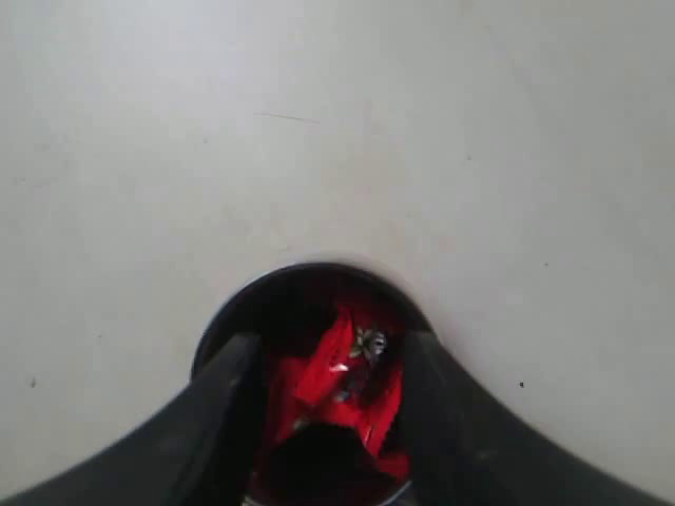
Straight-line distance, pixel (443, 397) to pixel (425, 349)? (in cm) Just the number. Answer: 1.8
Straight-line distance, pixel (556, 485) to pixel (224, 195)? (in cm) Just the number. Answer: 18.2
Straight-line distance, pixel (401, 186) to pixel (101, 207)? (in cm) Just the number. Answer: 12.9
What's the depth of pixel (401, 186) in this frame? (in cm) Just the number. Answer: 21.7
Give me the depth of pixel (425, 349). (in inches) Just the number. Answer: 4.1
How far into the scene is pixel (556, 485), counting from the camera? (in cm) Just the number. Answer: 6.3
